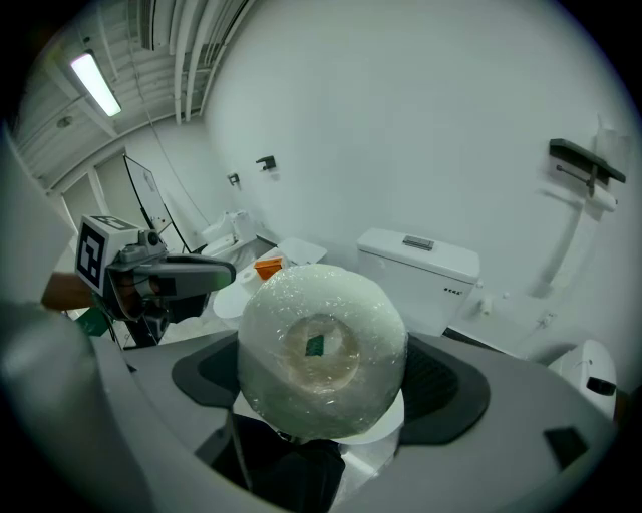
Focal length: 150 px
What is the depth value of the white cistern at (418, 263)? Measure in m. 0.354
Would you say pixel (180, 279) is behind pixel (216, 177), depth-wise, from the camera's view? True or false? False.
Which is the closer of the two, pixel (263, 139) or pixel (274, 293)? pixel (274, 293)
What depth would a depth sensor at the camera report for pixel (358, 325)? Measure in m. 0.083
